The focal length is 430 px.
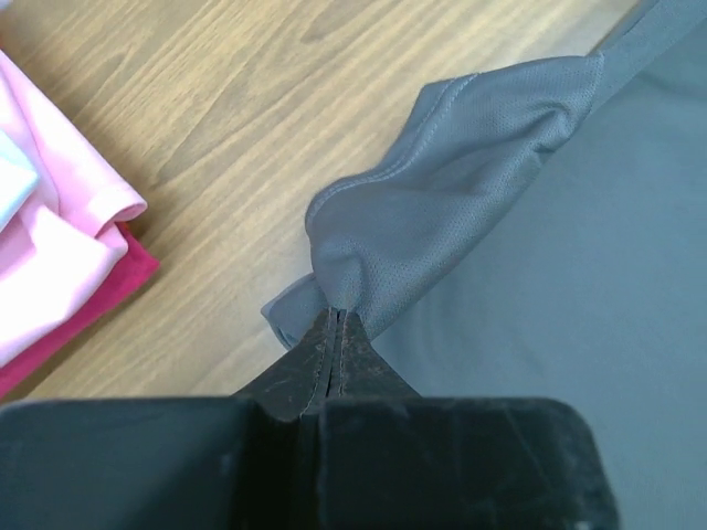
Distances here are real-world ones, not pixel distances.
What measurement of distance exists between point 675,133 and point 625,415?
15.2 centimetres

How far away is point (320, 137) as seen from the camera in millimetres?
246

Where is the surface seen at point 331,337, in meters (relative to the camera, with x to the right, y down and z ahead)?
(-0.006, 0.017, 0.114)

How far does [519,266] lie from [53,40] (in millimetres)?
307

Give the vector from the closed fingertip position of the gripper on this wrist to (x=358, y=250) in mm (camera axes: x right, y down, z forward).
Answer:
(7, -25, 30)

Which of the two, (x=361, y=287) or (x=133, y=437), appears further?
(x=361, y=287)

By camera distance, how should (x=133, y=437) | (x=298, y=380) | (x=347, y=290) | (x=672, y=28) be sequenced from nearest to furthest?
(x=133, y=437), (x=298, y=380), (x=347, y=290), (x=672, y=28)

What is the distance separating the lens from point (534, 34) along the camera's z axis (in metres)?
0.232

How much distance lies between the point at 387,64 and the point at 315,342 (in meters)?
0.189

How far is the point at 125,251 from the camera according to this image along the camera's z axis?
0.210m

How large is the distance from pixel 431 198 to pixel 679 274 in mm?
146

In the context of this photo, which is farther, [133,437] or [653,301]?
[653,301]

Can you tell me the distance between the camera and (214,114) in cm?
25.2

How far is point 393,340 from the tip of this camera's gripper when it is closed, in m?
0.097

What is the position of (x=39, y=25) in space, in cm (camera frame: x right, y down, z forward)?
(-19.3, -14.9, 26.1)

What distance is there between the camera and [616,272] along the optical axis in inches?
9.04

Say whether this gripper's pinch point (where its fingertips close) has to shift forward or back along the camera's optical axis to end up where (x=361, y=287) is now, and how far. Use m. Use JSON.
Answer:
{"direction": "forward", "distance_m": 0.024}

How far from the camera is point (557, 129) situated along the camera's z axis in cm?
19.6

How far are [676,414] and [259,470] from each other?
0.267 metres

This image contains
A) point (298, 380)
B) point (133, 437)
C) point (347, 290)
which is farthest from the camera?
point (347, 290)

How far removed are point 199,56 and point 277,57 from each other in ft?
0.155

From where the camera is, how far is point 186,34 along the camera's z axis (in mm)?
252

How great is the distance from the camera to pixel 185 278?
0.845 ft

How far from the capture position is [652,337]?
0.754 feet

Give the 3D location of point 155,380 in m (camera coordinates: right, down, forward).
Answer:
(-0.123, 0.067, 0.262)

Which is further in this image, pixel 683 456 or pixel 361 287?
pixel 683 456

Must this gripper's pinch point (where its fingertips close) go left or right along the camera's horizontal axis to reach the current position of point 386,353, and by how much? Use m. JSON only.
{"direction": "right", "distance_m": 0.022}
